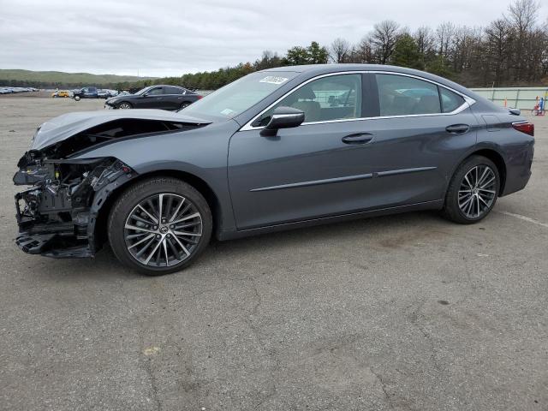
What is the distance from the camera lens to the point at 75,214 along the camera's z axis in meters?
3.47

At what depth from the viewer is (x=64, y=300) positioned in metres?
3.25

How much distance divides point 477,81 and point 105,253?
6965 centimetres

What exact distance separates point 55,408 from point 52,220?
1735 mm

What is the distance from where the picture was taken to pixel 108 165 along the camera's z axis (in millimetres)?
3461

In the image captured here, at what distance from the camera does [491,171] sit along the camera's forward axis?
4.93 metres

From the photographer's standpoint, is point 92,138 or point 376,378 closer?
point 376,378

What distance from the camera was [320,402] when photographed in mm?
2264

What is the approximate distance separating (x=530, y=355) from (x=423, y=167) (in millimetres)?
2218

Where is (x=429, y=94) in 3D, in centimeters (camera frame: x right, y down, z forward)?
(154, -110, 467)

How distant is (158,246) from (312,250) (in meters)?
1.38

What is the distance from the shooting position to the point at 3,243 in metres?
4.29

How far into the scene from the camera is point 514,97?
3816cm

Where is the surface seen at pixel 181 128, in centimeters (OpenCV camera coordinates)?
(-72, -61, 368)

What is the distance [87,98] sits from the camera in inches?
2520

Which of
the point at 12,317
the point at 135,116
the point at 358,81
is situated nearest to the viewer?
the point at 12,317

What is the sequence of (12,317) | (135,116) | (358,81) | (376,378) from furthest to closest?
(358,81), (135,116), (12,317), (376,378)

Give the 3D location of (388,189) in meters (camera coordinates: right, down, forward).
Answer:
(1.07, -0.15, 4.40)

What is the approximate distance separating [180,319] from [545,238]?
11.9 feet

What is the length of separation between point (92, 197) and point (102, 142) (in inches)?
16.4

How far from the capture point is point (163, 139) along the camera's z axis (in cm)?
353

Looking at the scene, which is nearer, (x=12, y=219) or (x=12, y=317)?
(x=12, y=317)

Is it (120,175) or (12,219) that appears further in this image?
(12,219)
